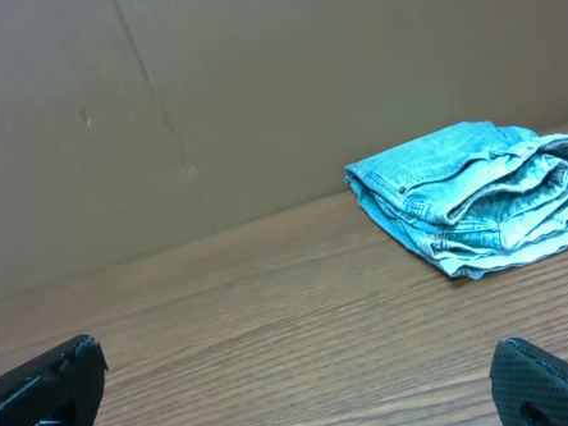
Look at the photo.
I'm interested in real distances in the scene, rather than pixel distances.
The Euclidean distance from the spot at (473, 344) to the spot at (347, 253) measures 19.1 cm.
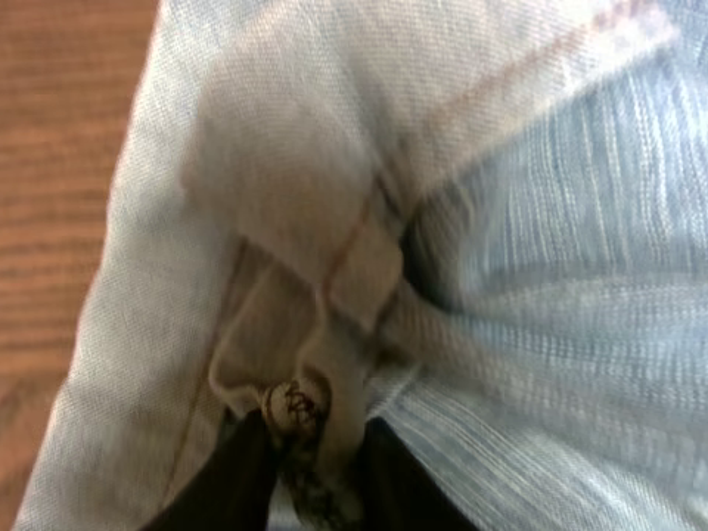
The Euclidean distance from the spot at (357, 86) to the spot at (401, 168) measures 1.8 cm.
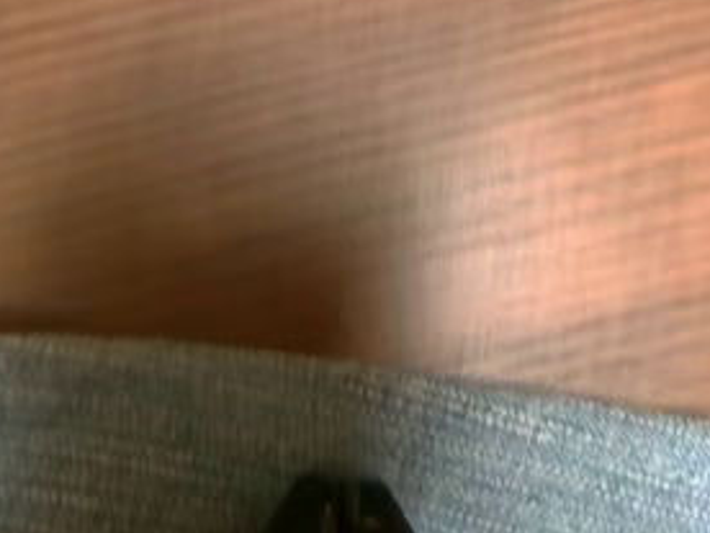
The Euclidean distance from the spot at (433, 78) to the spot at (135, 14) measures 4.0 cm.
